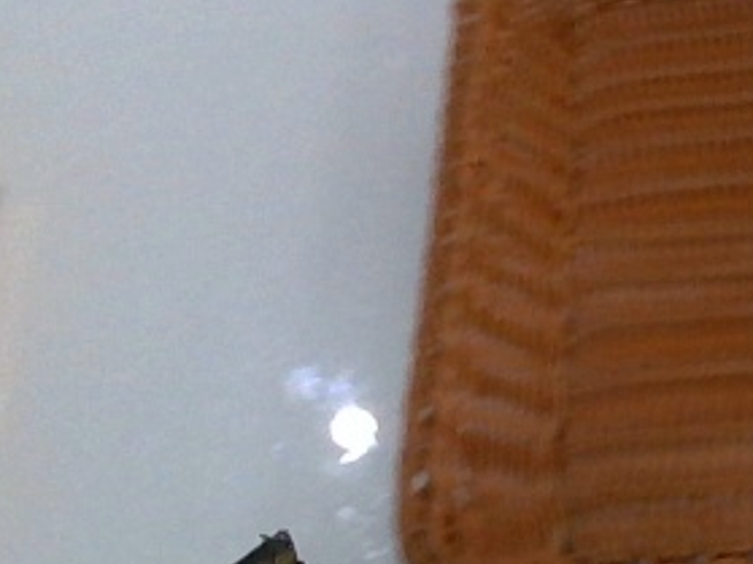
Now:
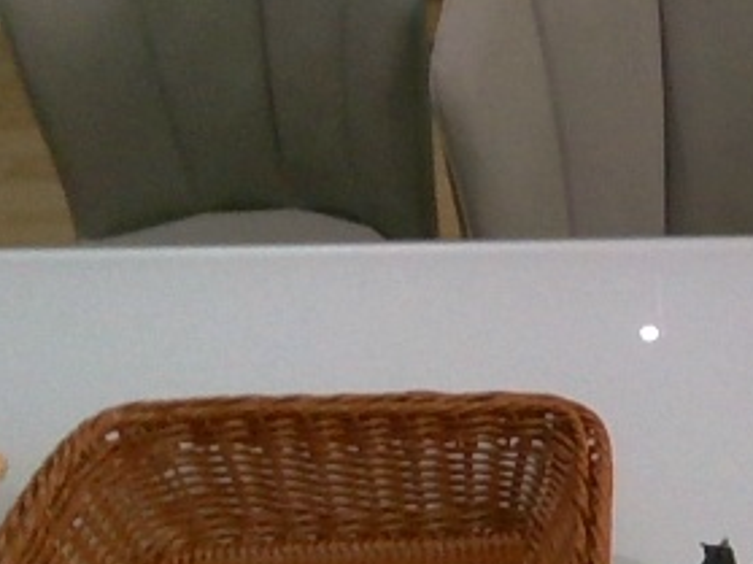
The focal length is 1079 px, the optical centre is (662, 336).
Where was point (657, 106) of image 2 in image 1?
out of view
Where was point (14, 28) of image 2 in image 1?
out of view
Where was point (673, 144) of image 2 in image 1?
out of view
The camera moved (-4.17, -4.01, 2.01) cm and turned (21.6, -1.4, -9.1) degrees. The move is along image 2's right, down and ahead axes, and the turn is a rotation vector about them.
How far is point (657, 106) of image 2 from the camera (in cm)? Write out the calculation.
In image 1: out of view, so can't triangulate
Depth by eye ≈ 97.6 cm
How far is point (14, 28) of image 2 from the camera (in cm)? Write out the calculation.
In image 1: out of view, so can't triangulate
Depth by eye ≈ 107.4 cm
